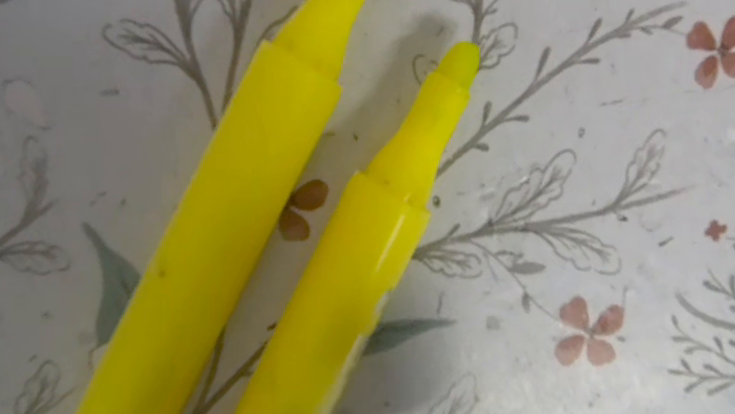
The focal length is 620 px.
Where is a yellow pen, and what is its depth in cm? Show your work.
Position in the image: (272, 127)
Edges: (162, 238), (246, 280)
Apparent size = sqrt((246 - 162)^2 + (280 - 238)^2) = 94 px
Real size ≈ 1.4 cm
Distance from the camera = focal length * real size / apparent size = 620 * 1.4 / 94 = 9.2 cm
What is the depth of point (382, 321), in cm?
10.9
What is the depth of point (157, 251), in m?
0.099
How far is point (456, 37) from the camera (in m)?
0.104
